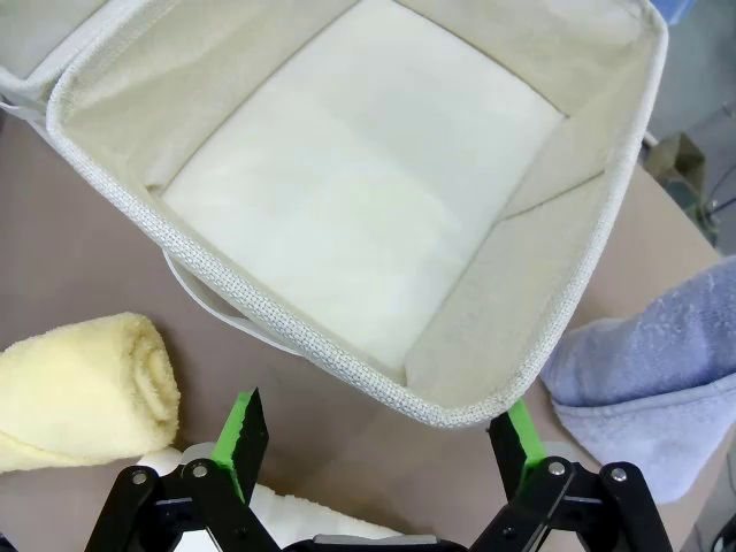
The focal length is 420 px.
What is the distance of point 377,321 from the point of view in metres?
0.26

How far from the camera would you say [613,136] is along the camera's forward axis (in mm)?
171

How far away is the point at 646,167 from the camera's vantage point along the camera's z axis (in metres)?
1.41

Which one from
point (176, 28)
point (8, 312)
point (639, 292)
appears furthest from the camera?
point (639, 292)

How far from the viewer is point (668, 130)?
4.994ft

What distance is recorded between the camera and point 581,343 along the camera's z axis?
232 millimetres

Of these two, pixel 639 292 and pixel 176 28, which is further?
pixel 639 292

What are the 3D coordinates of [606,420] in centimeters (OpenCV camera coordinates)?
(13.8, 7.9, 20.7)

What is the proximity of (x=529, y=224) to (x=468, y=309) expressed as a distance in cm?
5.8

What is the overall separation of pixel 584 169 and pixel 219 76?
220 millimetres

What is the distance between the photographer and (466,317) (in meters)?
0.21

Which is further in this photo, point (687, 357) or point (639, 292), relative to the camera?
point (639, 292)

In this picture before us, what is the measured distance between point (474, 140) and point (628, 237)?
0.510ft

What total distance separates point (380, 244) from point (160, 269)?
14.6 cm

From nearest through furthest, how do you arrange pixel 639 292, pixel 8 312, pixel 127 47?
pixel 127 47, pixel 8 312, pixel 639 292

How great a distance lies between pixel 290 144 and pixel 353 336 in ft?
0.45

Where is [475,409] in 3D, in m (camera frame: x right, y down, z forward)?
(0.033, 0.039, 0.123)

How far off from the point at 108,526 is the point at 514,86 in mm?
369

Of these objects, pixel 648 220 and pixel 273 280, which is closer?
pixel 273 280

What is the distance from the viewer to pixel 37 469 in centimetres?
21.2

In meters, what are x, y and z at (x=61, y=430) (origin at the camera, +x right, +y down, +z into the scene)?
(-0.156, 0.074, 0.161)

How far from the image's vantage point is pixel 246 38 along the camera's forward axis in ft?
0.74

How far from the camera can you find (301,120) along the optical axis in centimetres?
28.0
